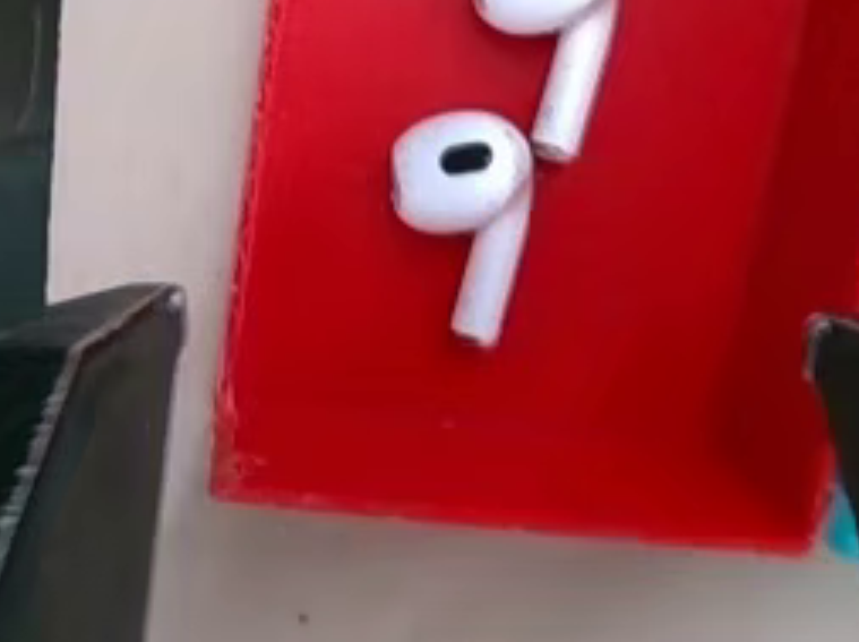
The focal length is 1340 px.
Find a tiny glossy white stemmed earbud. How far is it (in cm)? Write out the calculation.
Location: (463, 164)
Edge pixels: (461, 113), (461, 337)
Size in the image = 337 - 113 = 224 px
Actual size ≈ 2.9 cm
Depth = focal length × actual size / size in the image = 1340 × 2.9 / 224 = 17.3 cm
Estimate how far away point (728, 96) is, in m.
0.177
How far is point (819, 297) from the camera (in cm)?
16.6
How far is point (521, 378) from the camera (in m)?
0.179
